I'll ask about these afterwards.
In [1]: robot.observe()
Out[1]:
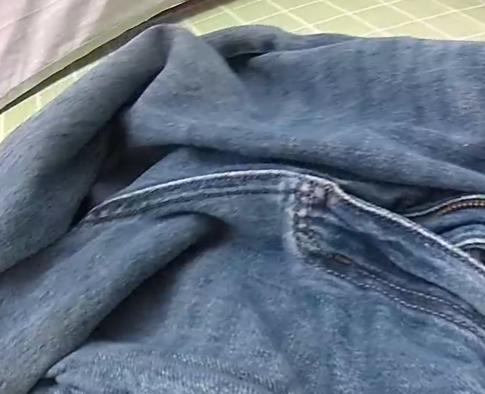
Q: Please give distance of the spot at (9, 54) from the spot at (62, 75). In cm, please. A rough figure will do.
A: 6 centimetres
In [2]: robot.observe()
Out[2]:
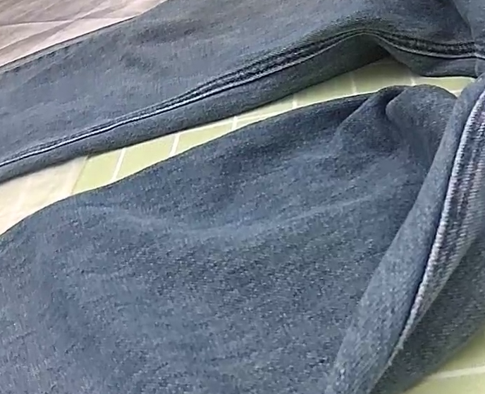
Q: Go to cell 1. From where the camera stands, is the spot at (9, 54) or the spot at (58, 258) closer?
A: the spot at (58, 258)
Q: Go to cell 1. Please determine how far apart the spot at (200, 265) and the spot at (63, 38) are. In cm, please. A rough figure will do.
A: 35 centimetres
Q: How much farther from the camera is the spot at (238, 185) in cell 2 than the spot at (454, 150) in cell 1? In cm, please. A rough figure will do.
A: 7 centimetres
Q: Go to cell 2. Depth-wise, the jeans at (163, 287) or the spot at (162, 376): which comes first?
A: the spot at (162, 376)
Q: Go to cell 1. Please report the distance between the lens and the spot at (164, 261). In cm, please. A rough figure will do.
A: 20 centimetres
